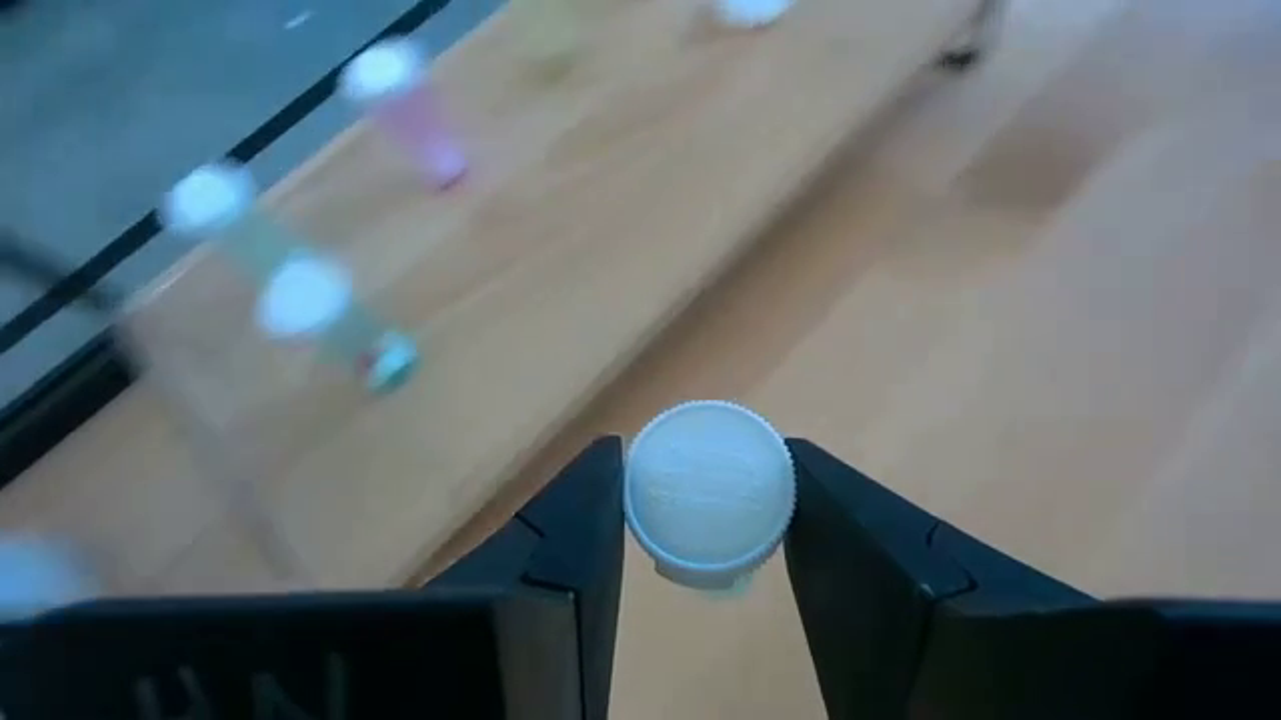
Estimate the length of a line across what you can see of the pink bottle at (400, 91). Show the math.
True size ~ 6.4 cm
Opposite edges: (362, 52), (466, 158)
Apparent size = sqrt((466 - 362)**2 + (158 - 52)**2) = 148 px
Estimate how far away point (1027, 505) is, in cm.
26.0
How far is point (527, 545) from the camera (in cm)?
6.9
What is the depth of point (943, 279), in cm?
30.3
